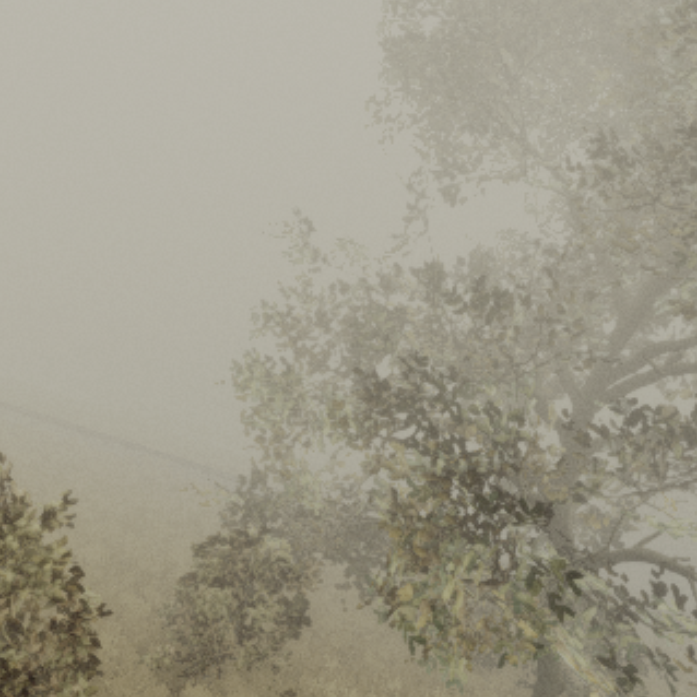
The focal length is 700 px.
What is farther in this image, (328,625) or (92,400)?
(92,400)

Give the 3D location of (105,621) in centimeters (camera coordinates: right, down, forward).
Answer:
(-445, 487, 1270)

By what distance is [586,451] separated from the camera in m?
14.4

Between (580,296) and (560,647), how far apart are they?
10193 mm

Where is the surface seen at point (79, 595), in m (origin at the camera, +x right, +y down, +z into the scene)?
(-3.03, 2.71, 7.76)

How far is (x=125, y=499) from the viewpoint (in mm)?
24674

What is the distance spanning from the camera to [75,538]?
17.1 meters

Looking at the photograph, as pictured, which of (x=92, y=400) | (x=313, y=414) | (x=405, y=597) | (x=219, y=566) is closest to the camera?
(x=405, y=597)

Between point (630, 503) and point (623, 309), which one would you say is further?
point (630, 503)

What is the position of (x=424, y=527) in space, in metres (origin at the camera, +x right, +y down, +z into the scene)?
(0.80, 1.99, 8.35)

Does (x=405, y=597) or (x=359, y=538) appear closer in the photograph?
(x=405, y=597)

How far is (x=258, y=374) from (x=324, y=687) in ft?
18.5

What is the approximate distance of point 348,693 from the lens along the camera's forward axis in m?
13.0

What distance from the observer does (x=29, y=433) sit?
2983cm

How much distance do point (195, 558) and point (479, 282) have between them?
6.60 meters

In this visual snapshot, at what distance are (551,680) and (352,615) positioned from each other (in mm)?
5761

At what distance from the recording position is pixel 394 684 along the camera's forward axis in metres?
14.5

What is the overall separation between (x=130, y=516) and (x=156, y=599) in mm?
7236

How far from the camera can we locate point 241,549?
1223 centimetres

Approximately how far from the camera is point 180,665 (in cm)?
1192

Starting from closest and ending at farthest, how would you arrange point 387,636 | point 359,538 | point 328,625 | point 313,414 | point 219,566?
point 219,566, point 313,414, point 359,538, point 328,625, point 387,636

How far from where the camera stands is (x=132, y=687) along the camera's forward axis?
10396mm
